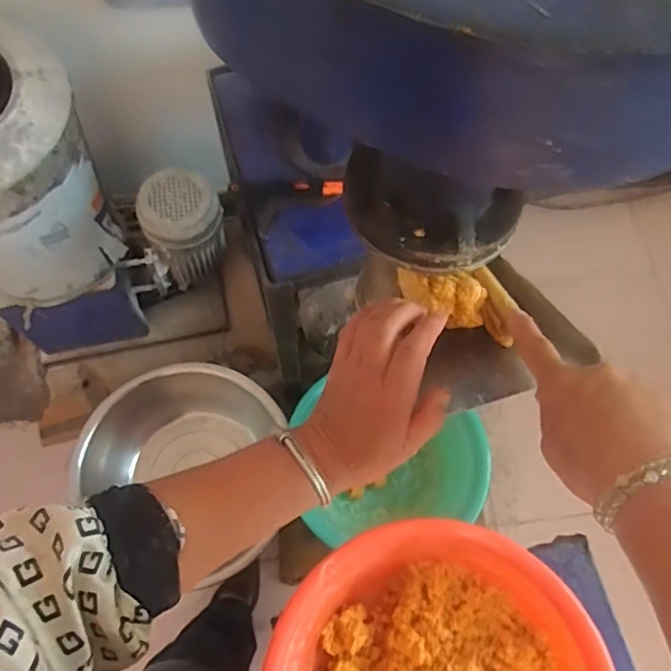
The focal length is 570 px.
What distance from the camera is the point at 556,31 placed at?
0.17 meters

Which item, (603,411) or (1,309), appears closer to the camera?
(603,411)

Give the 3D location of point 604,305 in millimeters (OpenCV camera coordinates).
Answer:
(818, -92, 1738)

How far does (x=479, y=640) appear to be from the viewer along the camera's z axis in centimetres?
81.0

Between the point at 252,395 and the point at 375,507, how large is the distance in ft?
1.33

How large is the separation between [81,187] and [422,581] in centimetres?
86.2

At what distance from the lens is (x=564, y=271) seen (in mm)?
1845

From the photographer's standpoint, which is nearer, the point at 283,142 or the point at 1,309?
the point at 283,142

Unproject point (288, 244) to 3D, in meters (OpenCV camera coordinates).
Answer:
(-0.071, -0.140, 0.874)

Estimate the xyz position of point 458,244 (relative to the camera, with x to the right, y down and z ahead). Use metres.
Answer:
(0.091, -0.068, 0.423)

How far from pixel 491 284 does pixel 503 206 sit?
0.199 ft

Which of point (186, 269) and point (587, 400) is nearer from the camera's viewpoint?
point (587, 400)

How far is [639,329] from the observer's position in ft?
5.44

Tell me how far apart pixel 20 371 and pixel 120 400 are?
441 mm

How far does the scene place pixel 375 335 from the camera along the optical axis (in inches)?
16.12

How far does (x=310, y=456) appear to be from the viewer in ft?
1.35

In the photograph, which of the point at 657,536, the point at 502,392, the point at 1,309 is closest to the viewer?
the point at 657,536

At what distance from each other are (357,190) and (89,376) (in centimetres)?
132.5

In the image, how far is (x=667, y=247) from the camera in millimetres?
2157

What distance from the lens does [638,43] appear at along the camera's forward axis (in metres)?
0.17

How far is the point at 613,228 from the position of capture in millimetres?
1739

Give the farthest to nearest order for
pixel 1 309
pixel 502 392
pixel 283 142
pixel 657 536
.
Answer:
pixel 1 309
pixel 283 142
pixel 502 392
pixel 657 536

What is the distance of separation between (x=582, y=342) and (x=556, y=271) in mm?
1514
